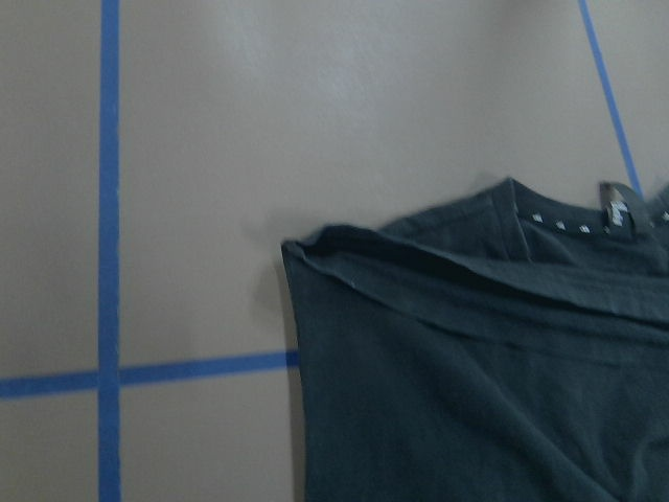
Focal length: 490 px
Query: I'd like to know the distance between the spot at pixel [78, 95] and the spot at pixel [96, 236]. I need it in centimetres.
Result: ~8.5 centimetres
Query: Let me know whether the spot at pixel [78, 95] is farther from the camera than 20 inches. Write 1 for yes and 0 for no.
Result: 0
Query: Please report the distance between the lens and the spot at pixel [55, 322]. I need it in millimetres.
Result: ~241 millimetres
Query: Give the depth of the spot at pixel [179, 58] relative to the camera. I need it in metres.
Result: ~0.301 metres
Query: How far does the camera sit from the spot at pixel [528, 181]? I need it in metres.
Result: ~0.365 metres
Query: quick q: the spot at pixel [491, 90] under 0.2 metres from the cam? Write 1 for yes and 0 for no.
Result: 0
